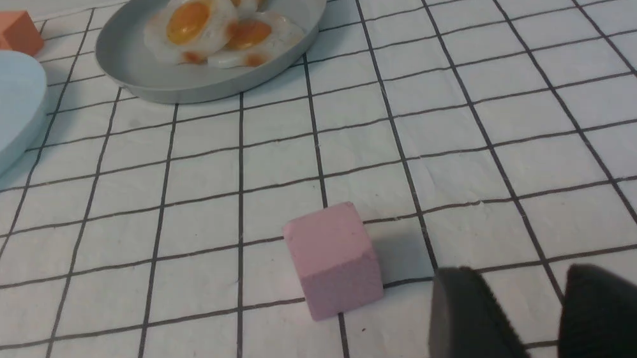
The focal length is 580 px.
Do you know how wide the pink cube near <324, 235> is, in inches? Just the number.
1.3
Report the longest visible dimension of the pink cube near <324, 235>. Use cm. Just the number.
4.7
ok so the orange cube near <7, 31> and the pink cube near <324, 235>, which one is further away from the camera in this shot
orange cube
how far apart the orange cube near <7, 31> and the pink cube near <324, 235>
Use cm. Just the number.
37.0
